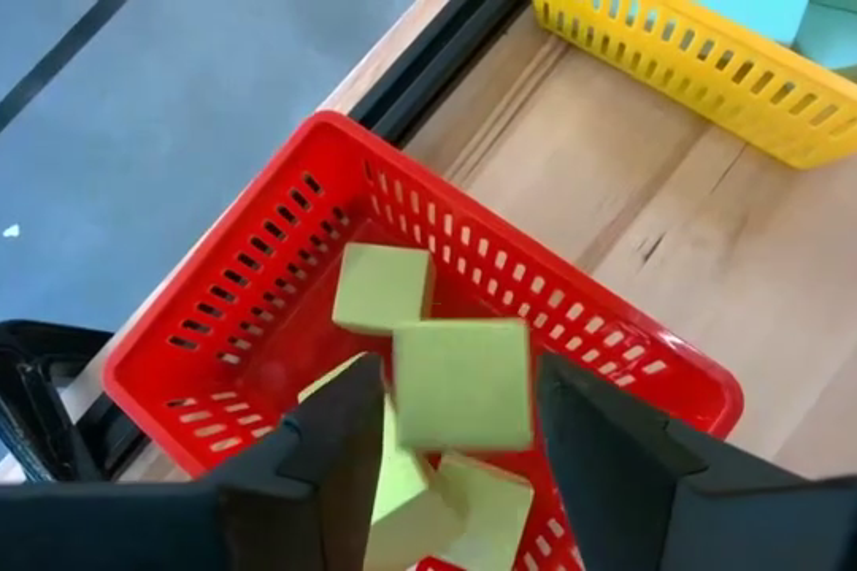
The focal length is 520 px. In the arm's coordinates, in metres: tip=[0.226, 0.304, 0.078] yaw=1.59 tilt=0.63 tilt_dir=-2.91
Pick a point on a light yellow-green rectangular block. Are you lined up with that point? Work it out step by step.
Light yellow-green rectangular block: at (413, 521)
Where the gripper would land if lowered vertically: (482, 400)
Error right in the picture: about -0.019 m
Error up in the picture: about -0.036 m
Picture right, in the arm's axes = (cos(yaw), sin(yaw)) = (cos(1.59), sin(1.59)) = (-0.019, 1.000)
Picture up, in the arm's axes = (-sin(yaw), cos(yaw)) = (-1.000, -0.019)
Move = error right * picture right + error up * picture up = -0.019 * (-0.019, 1.000) + (-0.036) * (-1.000, -0.019) = (0.036, -0.018) m
Goal = tip + move = (0.226, 0.304) + (0.036, -0.018) = (0.262, 0.286) m
Length of the move = sqrt(0.036^2 + (-0.018)^2) = 0.040 m
Lined up (within 0.02 m)? 0.040 >= 0.02, so no
